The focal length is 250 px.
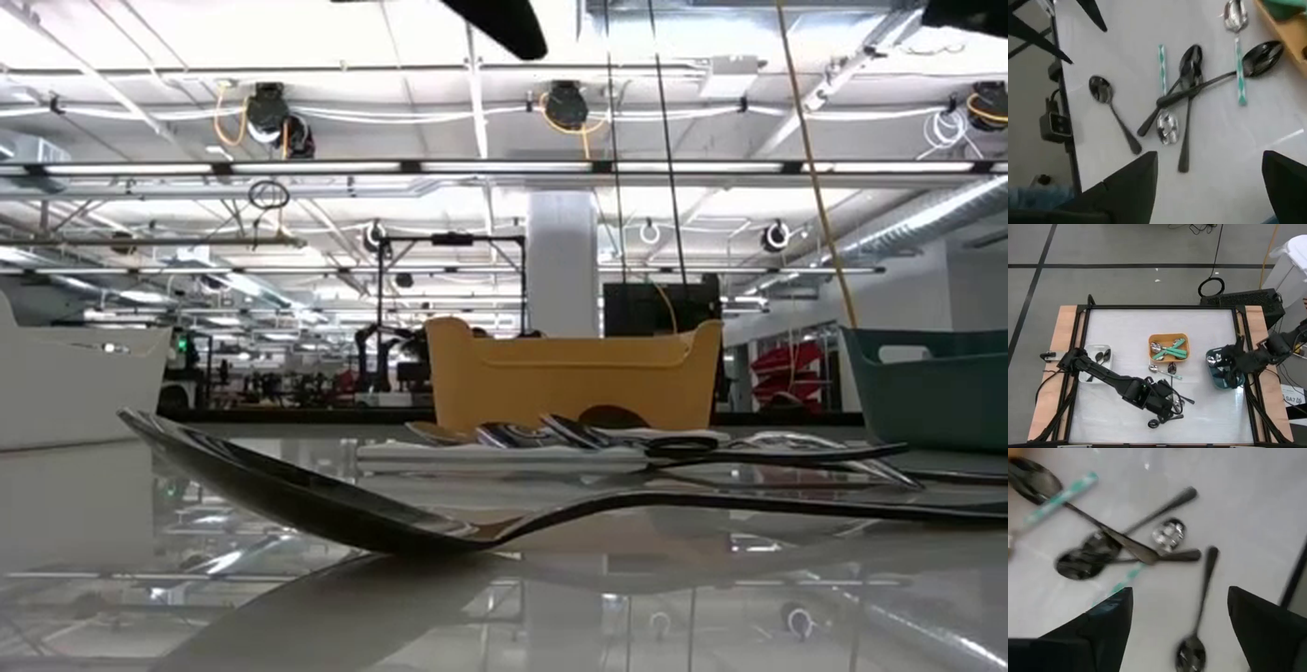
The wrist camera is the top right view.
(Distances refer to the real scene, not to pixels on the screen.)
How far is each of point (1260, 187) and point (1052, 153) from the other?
156.3 cm

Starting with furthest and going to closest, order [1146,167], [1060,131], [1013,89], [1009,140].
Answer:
[1013,89]
[1009,140]
[1060,131]
[1146,167]

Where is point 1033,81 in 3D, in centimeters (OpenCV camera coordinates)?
(-92.1, -23.2, 195.7)

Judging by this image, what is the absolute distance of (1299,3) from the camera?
12.46 inches

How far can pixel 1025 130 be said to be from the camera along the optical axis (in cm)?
182.7

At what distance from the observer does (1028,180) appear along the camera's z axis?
1666mm

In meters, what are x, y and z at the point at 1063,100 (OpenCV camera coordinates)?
(-0.185, -0.024, 0.510)

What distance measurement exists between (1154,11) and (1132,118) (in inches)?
8.40

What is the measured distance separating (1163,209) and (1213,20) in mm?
314

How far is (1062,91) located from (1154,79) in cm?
21.2

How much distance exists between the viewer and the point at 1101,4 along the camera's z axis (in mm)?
549

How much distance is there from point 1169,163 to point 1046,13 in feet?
1.658

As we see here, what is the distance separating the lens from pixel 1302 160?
28.5 cm

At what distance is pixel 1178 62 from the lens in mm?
413

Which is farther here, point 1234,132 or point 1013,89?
point 1013,89

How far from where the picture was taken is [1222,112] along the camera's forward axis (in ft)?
1.151

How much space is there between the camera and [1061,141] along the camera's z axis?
45.9cm

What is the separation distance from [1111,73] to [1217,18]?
0.706 ft

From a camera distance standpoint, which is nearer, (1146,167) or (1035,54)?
(1146,167)

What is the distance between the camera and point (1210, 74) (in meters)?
0.379

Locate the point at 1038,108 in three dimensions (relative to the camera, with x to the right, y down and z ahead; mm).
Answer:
(-836, -25, 1836)

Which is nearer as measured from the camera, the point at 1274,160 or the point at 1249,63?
the point at 1274,160

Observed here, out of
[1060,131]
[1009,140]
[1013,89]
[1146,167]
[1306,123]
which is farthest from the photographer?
[1013,89]
